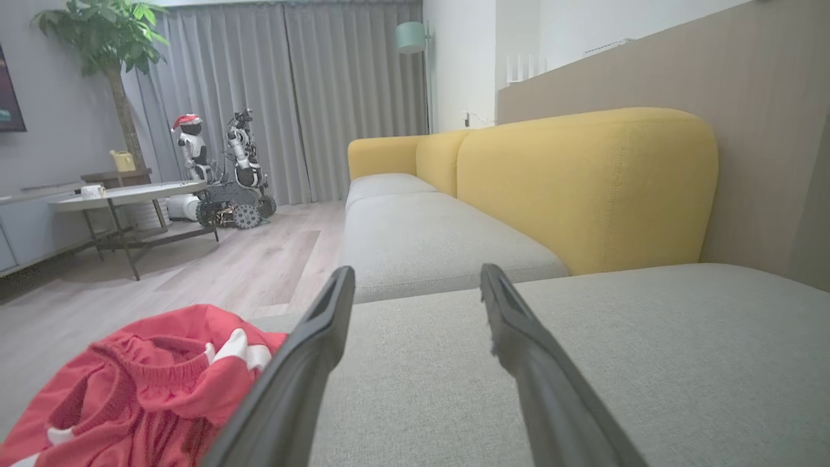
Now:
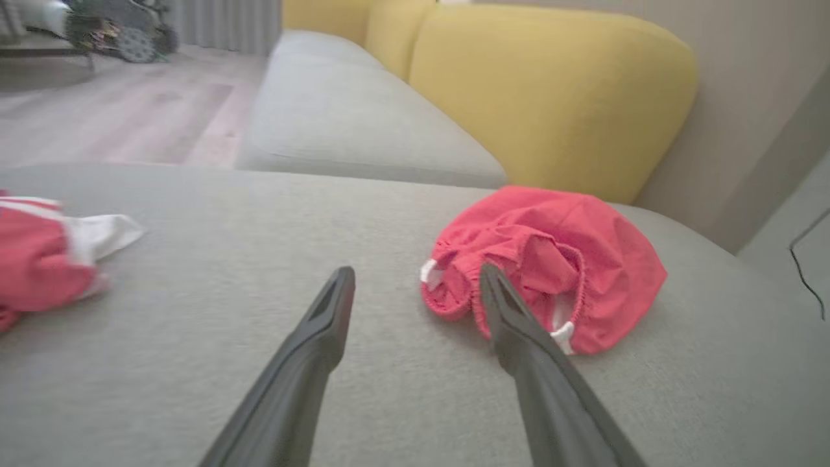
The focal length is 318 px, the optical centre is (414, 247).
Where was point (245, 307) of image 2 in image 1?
[368, 408]
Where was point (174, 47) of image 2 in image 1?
[273, 210]
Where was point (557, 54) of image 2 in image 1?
[574, 154]
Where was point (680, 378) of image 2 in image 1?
[743, 427]
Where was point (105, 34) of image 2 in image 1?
[224, 212]
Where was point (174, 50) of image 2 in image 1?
[273, 213]
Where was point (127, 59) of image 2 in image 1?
[241, 227]
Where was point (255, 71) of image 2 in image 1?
[334, 213]
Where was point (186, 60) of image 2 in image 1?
[282, 218]
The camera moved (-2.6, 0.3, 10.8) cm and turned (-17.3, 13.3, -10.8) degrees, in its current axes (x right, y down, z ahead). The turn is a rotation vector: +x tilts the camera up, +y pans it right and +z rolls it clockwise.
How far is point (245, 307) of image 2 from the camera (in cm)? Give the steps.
Match in image 1: (368, 408)
Lens distortion: small
Corrected for the turn = (368, 408) rotated by (17.3, -13.3, 10.8) degrees = (276, 290)
Shift in x = 276 - 245 = 31 px
Pixels from centre = 276 - 414 = -138 px
Depth = (focal length * move right - pixels from centre * move ahead) / shift = (318 * (-2.6) - (-138) * 10.8) / 31 = (-826.8 - (-1490.4)) / 31 = 663.6 / 31 = 21.4 cm
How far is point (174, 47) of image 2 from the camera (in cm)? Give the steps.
Match in image 1: (273, 210)
Lens distortion: too large to triangulate
Depth by eye ~ 231.9 cm
